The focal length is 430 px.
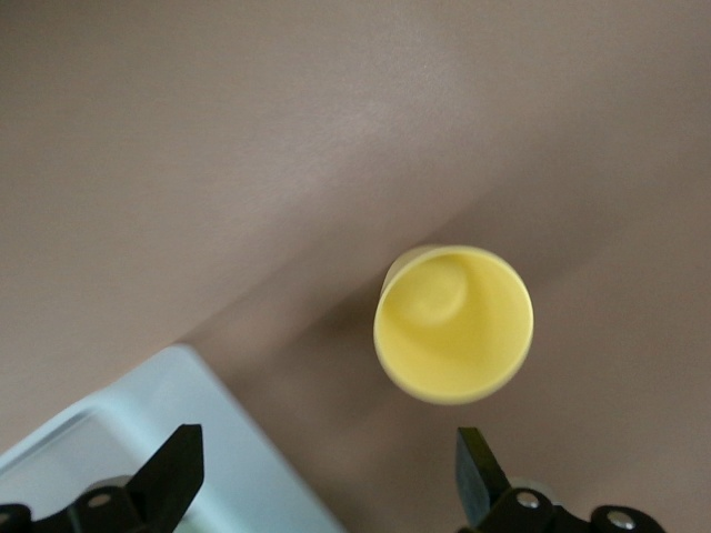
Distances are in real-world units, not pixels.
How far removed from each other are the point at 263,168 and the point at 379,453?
214 millimetres

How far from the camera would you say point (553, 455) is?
313 millimetres

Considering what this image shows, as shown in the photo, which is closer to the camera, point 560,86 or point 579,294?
point 560,86

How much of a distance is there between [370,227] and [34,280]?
22.3 cm

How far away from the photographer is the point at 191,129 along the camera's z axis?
264 millimetres

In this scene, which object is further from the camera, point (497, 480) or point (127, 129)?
point (127, 129)

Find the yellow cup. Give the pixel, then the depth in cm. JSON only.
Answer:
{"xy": [454, 324], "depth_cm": 28.1}

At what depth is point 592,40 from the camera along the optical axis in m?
0.259

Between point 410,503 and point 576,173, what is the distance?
0.853 feet

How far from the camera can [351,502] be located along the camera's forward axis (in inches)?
12.49

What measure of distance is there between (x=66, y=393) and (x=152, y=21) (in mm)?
250

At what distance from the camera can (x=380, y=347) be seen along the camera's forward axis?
21.0 cm

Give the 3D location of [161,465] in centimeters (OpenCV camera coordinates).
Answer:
(-5.6, 5.5, 12.1)

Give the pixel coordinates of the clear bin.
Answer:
(134, 434)

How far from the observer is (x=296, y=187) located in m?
0.272

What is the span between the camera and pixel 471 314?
274 mm

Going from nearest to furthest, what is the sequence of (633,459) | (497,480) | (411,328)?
(497,480) < (411,328) < (633,459)

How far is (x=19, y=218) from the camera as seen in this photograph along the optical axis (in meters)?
0.272

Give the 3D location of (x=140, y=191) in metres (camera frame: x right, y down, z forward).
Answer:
(-0.138, -0.051, 0.271)
